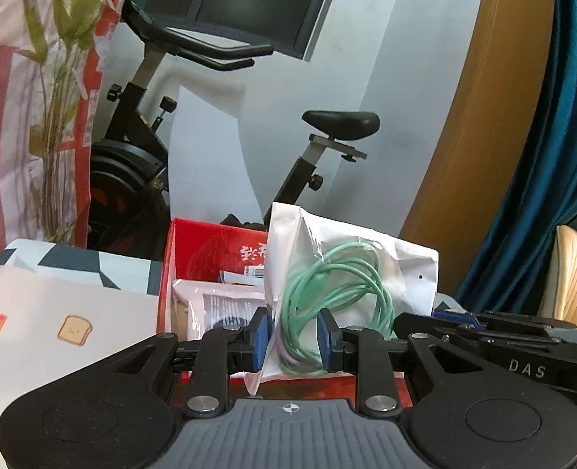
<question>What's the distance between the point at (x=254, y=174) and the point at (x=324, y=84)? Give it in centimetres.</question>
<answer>46.4 cm or so.</answer>
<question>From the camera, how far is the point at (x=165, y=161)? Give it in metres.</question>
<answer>0.827 m from the camera.</answer>
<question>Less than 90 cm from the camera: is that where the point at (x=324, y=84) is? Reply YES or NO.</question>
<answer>NO</answer>
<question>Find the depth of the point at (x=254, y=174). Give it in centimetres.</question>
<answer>Somewhere near 117.6 cm.</answer>
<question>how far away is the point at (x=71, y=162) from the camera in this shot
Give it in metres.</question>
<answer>0.543 m, roughly.</answer>
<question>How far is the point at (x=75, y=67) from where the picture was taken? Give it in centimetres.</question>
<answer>It's about 42.5 cm away.</answer>
